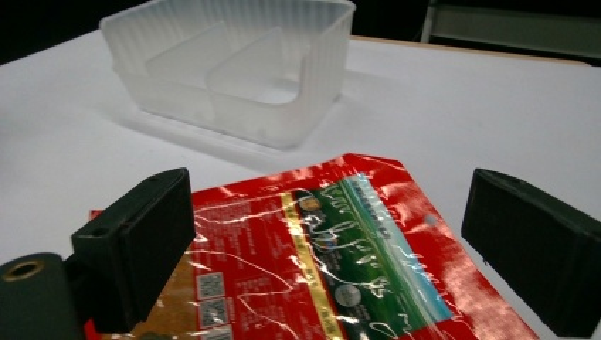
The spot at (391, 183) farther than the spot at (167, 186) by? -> Approximately 0.136 m.
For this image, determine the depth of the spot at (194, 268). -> That's 0.180 m.
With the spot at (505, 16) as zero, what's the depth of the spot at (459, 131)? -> That's about -1.077 m.
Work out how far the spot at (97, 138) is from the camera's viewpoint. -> I'd say 0.316 m.
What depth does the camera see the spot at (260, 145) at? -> Its depth is about 0.287 m.
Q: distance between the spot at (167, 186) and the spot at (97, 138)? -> The distance is about 0.291 m.
